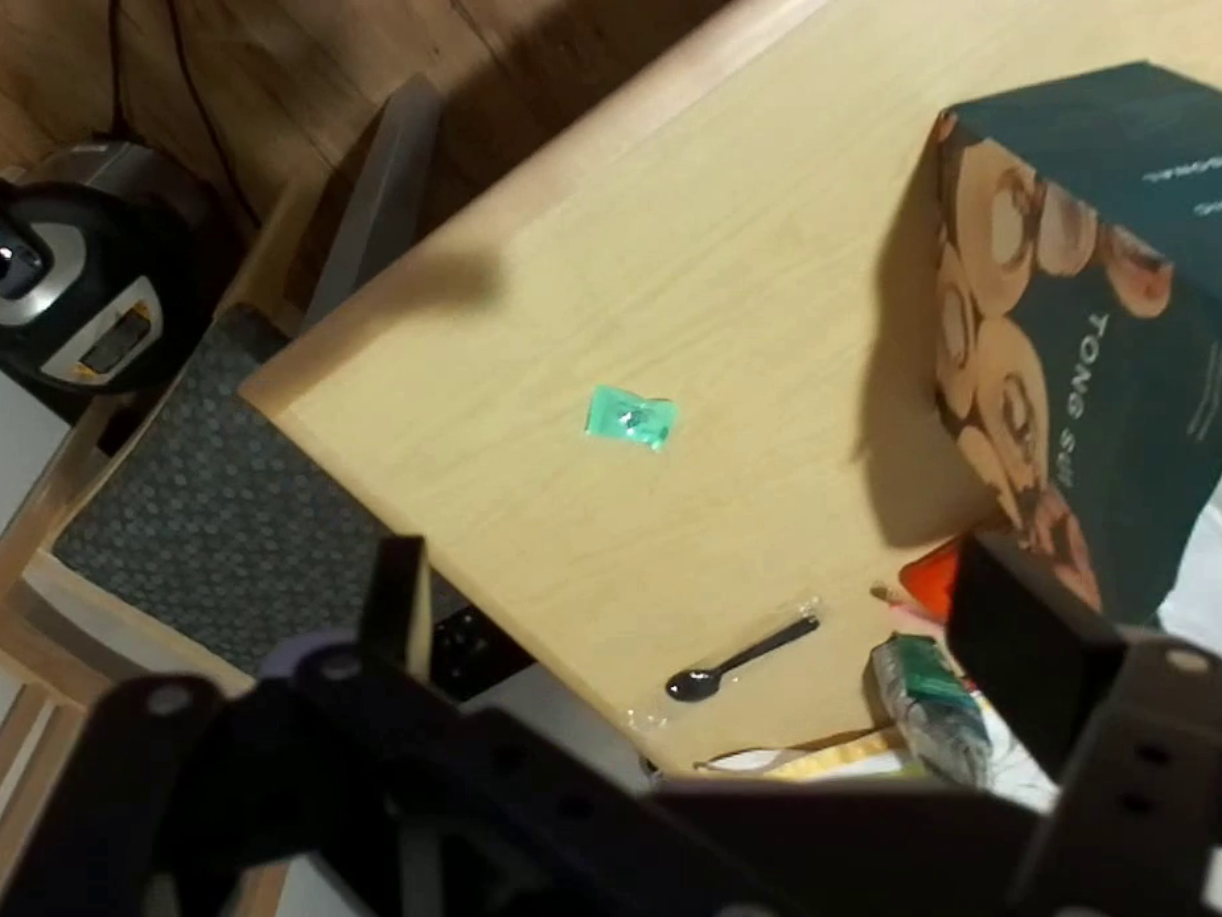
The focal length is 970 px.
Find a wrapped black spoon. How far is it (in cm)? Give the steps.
Pixel: (740, 660)
Edges: (670, 697), (819, 621)
Apparent size = sqrt((819 - 670)^2 + (697 - 621)^2) = 167 px
True size ≈ 13.6 cm
Distance from the camera = focal length * true size / apparent size = 970 * 13.6 / 167 = 79.0 cm
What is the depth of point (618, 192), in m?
0.56
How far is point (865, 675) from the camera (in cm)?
79.6
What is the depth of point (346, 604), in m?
1.12
